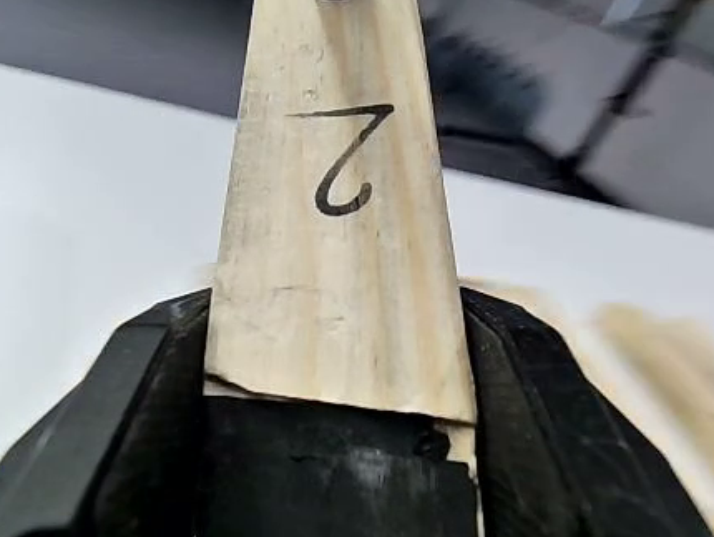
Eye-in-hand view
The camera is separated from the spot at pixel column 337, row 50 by 10.9 centimeters.
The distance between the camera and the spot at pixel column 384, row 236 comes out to 8.9 centimeters.
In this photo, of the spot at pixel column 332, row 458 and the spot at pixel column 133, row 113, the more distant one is the spot at pixel column 133, row 113.
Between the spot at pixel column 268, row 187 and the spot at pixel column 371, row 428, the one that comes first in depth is the spot at pixel column 371, row 428.
